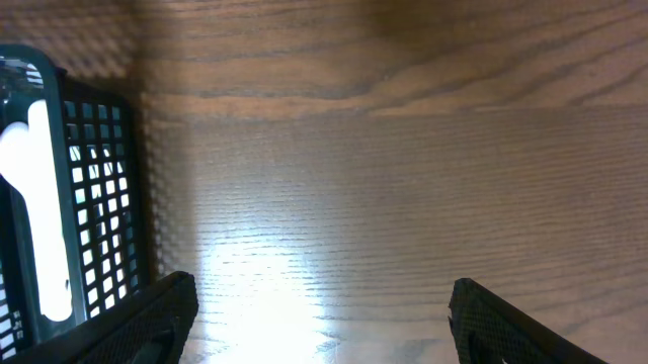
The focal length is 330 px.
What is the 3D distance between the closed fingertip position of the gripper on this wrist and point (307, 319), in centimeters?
18.7

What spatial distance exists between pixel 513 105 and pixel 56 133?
11.10 inches

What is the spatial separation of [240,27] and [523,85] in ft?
0.677

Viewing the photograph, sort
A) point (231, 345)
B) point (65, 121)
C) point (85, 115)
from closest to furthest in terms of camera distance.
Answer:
1. point (65, 121)
2. point (85, 115)
3. point (231, 345)

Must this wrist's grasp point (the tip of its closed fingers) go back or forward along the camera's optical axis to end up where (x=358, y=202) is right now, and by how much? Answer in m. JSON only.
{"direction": "forward", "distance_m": 0.155}

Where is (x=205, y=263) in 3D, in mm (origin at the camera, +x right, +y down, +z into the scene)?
(-93, 66, 262)

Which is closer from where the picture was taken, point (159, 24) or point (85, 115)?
point (85, 115)

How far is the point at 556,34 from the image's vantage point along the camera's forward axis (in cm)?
22.6

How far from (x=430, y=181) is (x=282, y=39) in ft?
0.489

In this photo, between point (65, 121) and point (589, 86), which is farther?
point (589, 86)

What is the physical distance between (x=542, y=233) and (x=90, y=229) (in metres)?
0.307

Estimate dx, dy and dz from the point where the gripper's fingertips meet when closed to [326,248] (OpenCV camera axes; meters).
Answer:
(0.004, 0.018, 0.161)

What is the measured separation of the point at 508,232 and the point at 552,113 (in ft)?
0.300

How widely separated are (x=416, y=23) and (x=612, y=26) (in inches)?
5.23

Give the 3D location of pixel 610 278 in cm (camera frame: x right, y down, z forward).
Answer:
(22.1, 7.5, 24.9)

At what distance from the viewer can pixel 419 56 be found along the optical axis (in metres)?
0.232

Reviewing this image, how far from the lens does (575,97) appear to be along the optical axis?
23.1 centimetres

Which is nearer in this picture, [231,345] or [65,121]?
[65,121]

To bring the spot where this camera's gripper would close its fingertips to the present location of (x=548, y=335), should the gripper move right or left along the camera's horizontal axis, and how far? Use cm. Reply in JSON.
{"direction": "right", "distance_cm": 4.4}

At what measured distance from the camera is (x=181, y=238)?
0.852 ft

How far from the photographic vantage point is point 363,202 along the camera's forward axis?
9.81 inches

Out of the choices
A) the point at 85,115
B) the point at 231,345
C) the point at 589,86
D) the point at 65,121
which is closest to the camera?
the point at 65,121

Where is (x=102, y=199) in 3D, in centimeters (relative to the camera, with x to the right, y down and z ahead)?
(-13.6, 1.2, 20.3)

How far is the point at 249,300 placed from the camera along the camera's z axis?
26.5 cm

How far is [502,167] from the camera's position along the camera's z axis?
0.790 ft

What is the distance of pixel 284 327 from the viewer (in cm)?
26.7

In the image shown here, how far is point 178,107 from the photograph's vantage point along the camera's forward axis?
0.244 m
